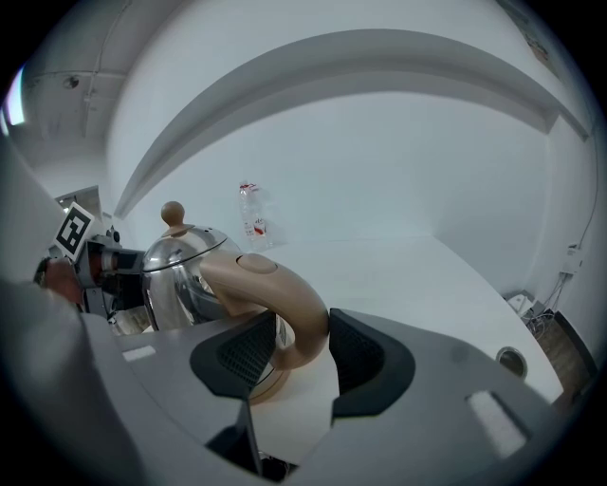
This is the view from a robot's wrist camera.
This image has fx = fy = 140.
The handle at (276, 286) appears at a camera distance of 8.1 cm.
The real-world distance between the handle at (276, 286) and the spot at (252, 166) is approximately 60.9 cm.
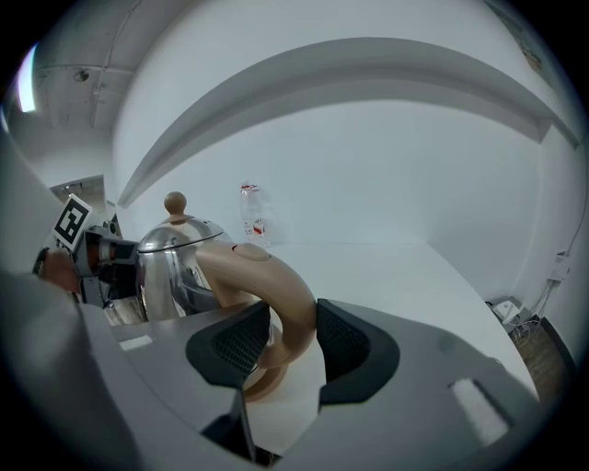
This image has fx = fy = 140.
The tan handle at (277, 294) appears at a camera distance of 8.4 cm.
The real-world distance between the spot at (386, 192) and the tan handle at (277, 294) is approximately 51.4 cm.
